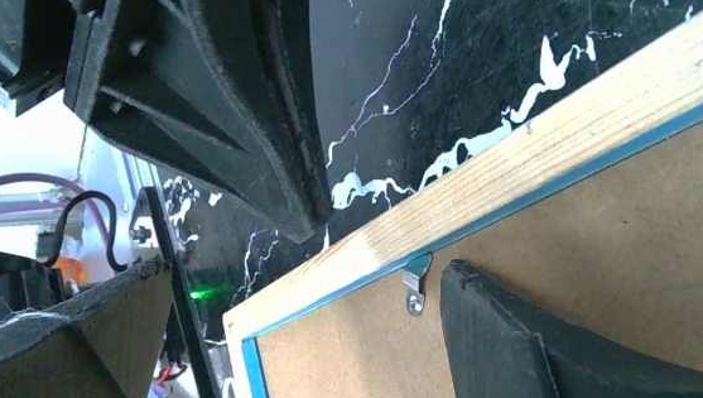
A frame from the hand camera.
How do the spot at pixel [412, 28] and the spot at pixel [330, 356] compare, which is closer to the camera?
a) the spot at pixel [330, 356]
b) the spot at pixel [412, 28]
b

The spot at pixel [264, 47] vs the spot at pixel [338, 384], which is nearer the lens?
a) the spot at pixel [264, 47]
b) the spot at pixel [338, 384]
a

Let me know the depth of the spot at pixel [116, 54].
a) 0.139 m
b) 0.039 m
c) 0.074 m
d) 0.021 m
a

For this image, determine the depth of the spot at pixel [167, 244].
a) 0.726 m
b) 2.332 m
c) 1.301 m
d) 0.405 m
d

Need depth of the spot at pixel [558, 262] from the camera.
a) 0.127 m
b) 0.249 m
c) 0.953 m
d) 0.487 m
a

